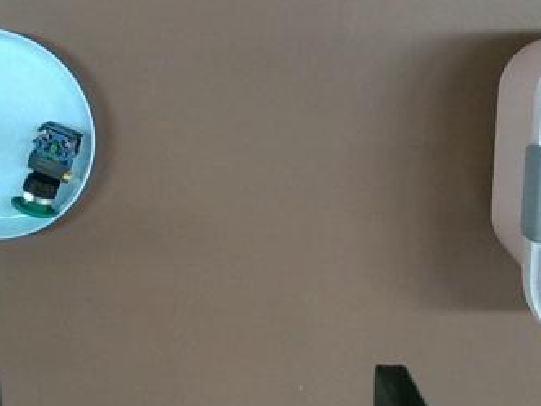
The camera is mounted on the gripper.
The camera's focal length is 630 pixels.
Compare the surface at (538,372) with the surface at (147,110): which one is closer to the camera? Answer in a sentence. It looks like the surface at (147,110) is nearer.
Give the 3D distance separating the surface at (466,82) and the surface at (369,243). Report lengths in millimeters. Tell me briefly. Straight line: 166 mm.
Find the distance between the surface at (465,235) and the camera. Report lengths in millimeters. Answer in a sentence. That's 589 mm.
